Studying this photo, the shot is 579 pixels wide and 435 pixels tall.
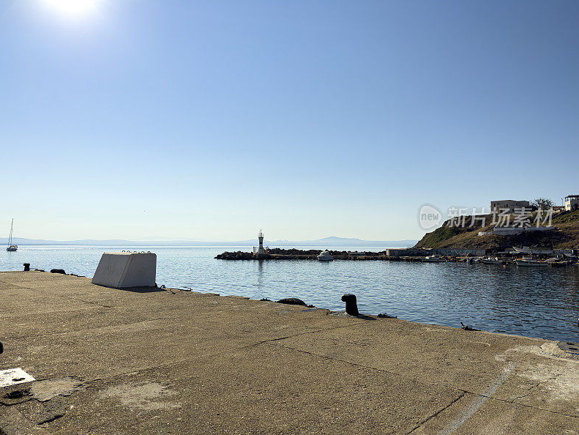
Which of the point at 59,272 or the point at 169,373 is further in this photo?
the point at 59,272

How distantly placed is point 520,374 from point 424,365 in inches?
52.0

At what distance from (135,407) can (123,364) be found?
1752 mm

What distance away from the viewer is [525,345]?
719cm

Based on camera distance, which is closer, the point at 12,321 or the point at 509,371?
the point at 509,371

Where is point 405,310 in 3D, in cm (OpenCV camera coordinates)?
(918, 738, 2952)

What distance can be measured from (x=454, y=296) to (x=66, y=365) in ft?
130

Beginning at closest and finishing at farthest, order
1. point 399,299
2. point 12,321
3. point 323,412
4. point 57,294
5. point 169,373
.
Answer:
point 323,412 → point 169,373 → point 12,321 → point 57,294 → point 399,299

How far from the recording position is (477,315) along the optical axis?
1087 inches

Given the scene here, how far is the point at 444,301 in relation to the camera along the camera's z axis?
116ft

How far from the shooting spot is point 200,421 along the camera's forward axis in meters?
3.90

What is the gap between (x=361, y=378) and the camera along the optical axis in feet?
17.0

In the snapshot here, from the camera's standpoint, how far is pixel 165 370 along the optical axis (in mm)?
5453

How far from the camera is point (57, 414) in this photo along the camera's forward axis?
157 inches

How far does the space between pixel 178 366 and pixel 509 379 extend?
4.79 metres

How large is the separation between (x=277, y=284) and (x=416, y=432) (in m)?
50.5

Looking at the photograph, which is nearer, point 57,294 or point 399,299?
point 57,294

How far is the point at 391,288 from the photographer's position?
150 feet

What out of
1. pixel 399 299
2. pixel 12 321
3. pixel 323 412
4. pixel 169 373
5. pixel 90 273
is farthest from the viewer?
pixel 90 273

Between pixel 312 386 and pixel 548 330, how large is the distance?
2287 centimetres

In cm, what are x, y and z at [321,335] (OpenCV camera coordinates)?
(68, 251, 790)

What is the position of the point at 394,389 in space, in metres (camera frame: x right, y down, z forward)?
(1.36, 2.23, 4.82)

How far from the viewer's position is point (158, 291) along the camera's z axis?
15.2 meters
